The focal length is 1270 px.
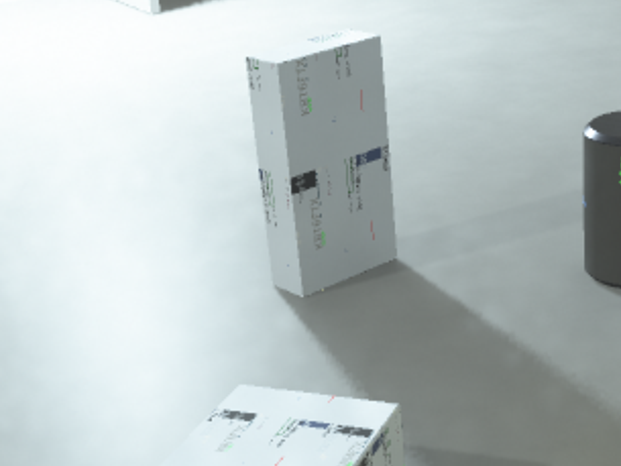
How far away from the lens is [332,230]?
918 millimetres

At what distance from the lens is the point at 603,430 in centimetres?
70.4

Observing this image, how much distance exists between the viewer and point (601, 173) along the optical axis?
2.800 feet

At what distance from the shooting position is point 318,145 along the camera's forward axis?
892mm

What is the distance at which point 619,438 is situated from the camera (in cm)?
69.4
